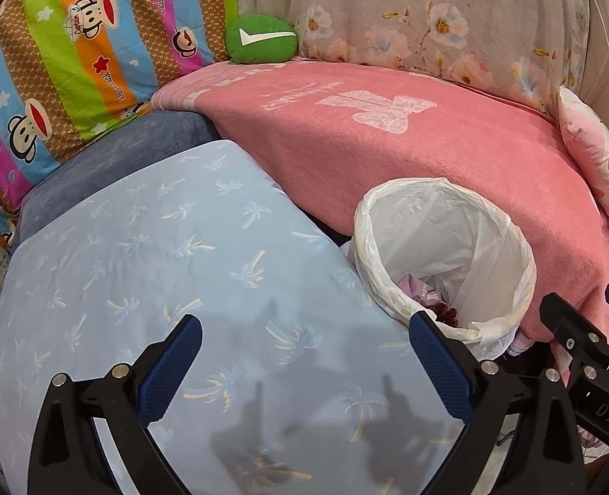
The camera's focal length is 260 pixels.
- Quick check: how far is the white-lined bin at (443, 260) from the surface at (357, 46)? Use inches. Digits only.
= 38.2
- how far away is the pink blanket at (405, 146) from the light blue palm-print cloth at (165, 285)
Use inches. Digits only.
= 15.7
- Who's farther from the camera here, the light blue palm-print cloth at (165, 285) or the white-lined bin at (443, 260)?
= white-lined bin
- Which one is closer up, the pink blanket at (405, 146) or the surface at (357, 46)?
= pink blanket at (405, 146)
